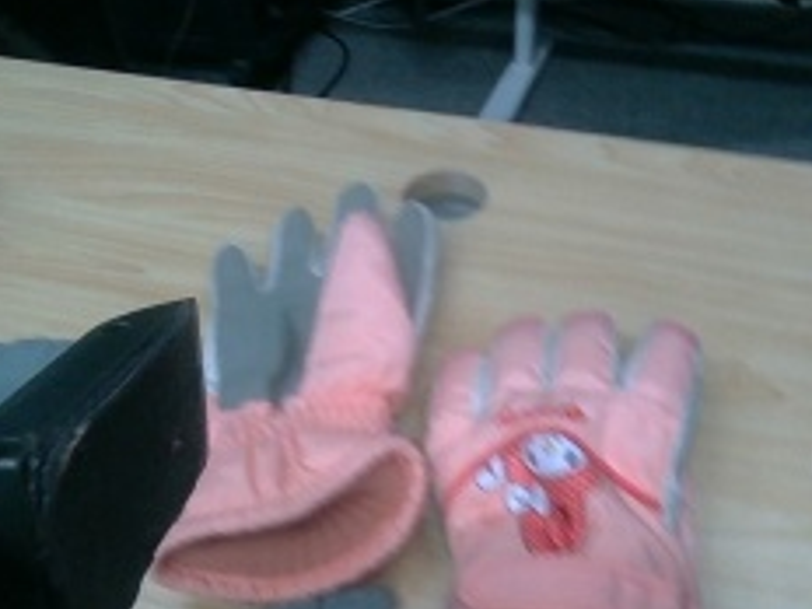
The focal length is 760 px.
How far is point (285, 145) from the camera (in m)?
0.494
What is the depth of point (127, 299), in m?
0.397
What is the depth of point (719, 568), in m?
0.282
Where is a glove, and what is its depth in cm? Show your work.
Pixel: (558, 428)
Opposite edges: (446, 521), (684, 521)
Span in pixels = 684 - 446 = 238 px
Physical span ≈ 8.2 cm
Depth = focal length * physical span / span in pixels = 760 * 8.2 / 238 = 26.2 cm
